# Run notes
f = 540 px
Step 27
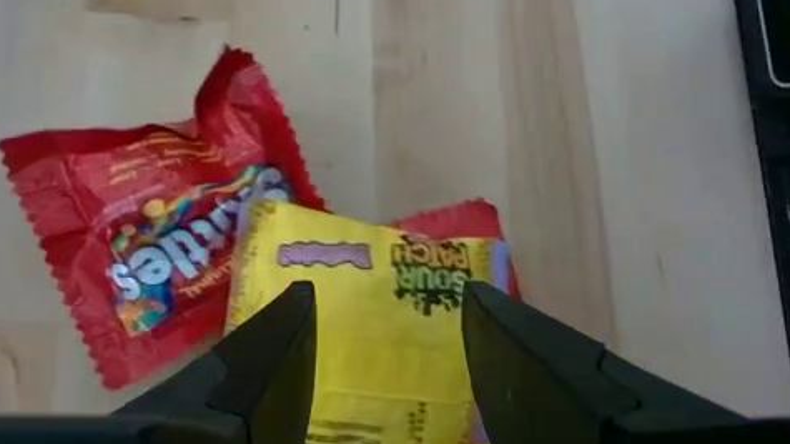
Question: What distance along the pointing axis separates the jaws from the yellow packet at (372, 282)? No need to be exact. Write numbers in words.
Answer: twenty-four millimetres

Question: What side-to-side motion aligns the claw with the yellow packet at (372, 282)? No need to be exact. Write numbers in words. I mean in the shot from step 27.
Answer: three millimetres left

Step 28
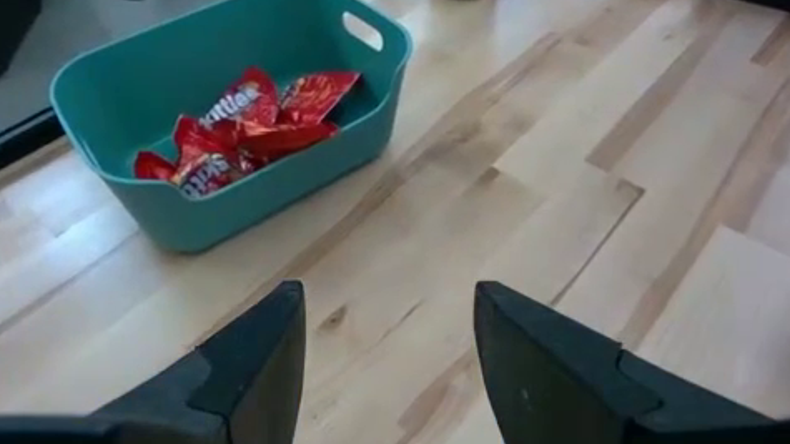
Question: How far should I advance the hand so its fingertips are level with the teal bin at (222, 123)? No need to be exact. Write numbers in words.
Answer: two hundred sixty-four millimetres

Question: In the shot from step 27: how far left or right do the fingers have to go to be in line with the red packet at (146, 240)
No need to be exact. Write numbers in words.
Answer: sixty-one millimetres left

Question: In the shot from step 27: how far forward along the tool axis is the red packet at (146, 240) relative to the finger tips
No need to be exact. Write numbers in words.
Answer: thirty-two millimetres

